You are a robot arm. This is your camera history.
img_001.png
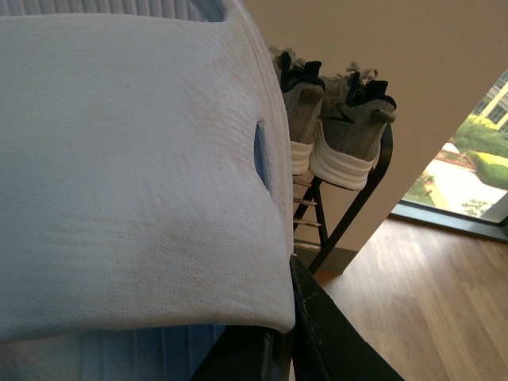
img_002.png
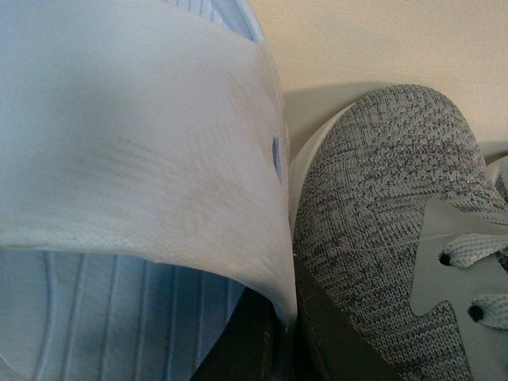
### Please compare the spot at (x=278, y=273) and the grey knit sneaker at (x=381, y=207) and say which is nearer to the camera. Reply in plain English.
It looks like the spot at (x=278, y=273) is nearer.

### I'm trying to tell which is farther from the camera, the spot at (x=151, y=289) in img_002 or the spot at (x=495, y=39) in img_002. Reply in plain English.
I think the spot at (x=495, y=39) in img_002.

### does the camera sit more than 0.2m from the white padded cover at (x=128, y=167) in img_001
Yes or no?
no

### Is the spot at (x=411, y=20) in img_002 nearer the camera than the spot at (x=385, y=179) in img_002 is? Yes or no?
no

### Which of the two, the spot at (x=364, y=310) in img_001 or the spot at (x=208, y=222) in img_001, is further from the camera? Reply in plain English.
I'd go with the spot at (x=364, y=310) in img_001.

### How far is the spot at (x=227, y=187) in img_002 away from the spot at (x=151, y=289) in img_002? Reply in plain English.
That's roughly 0.060m.

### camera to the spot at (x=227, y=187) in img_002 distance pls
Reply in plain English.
Depth: 0.068m.

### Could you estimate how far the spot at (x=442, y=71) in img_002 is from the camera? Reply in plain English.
0.147m, roughly.

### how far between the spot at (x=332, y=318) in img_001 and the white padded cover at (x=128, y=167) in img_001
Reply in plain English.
Around 0.055m, point to point.

